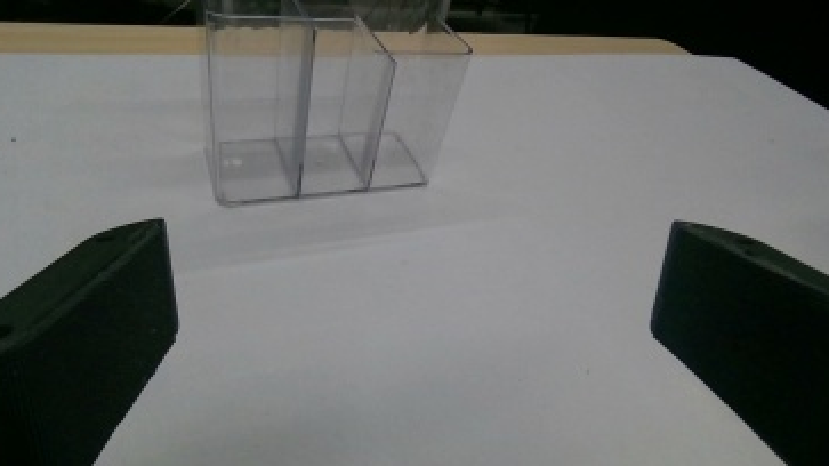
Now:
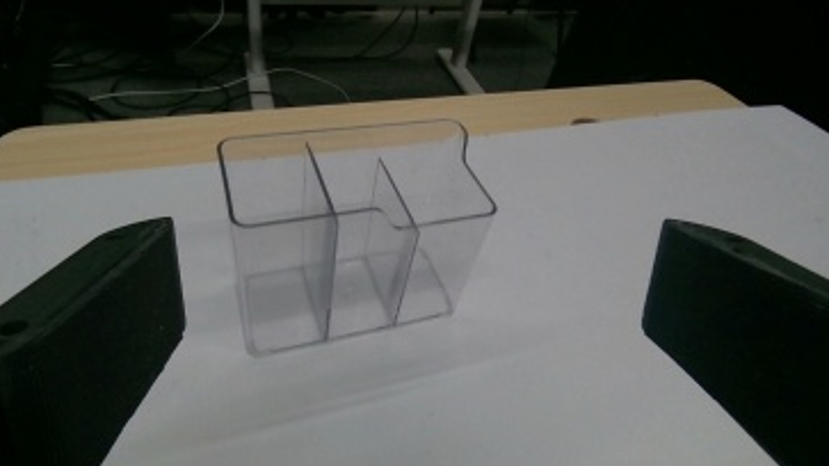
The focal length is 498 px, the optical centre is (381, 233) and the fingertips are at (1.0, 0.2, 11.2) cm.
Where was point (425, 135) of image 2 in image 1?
out of view
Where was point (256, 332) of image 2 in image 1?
[227, 186]
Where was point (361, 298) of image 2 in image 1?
[334, 166]
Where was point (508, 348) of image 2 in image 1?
[480, 218]
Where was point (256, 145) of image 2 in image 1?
out of view
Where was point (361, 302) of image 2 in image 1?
[334, 170]
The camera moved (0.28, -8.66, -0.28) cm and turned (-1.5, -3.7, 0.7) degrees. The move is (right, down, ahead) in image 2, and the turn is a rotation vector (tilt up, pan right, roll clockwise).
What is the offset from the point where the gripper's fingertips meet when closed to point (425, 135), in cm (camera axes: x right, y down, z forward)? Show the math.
Same point in image 1: out of view, so can't triangulate
Depth by eye ≈ 27.0 cm
Right of the camera = (x - centre x) × depth / focal length = (425 - 381) × 27.0 / 498 = 2.4 cm
Down from the camera = (y - centre y) × depth / focal length = (135 - 233) × 27.0 / 498 = -5.3 cm
From the fingertips = (right, down, depth) - fingertips = (2.4, -5.3, 27.0) - (1.0, 0.2, 11.2) = (1.4, -5.5, 15.8) cm
Between the fingers? no
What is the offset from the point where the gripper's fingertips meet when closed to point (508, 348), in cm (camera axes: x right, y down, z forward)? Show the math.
Same point in image 1: (480, 218)
Lens distortion: small
Without the rotation = (480, 218) rotated by (1.5, 3.7, -0.7) degrees = (514, 203)
Disparity in y = 203 - 348 = -145 px
Pixels from centre = 203 - 233 = -30 px
Depth = (focal length × move down - pixels from centre × move ahead) / disparity = (498 × (-8.66) - (-30) × (-0.28)) / (-145) = (-4312.68 - 8.4) / (-145) = -4321.08 / (-145) = 29.8 cm
Right of the camera = (x - centre x) × depth / focal length = (508 - 381) × 29.8 / 498 = 7.6 cm
Down from the camera = (y - centre y) × depth / focal length = (348 - 233) × 29.8 / 498 = 6.9 cm
From the fingertips = (right, down, depth) - fingertips = (7.6, 6.9, 29.8) - (1.0, 0.2, 11.2) = (6.6, 6.7, 18.6) cm
Between the fingers? no
